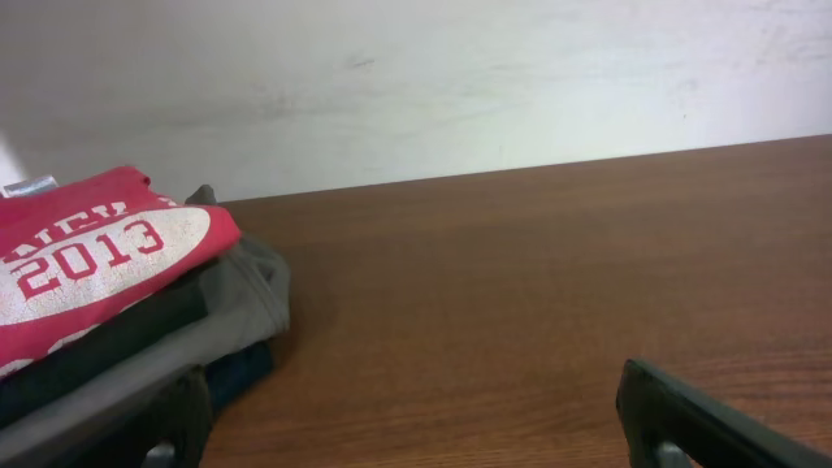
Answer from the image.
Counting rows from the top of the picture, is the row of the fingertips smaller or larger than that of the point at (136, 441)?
smaller
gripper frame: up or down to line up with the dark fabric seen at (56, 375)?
down
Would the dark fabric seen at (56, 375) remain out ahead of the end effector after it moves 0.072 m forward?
yes
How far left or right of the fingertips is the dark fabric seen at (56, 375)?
21.3 cm left
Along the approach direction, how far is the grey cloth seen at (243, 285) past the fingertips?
20.5 cm
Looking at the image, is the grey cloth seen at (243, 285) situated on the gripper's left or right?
left
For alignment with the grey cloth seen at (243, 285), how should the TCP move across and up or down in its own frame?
13.5 cm left / 10.7 cm down
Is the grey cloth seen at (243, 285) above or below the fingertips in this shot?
above
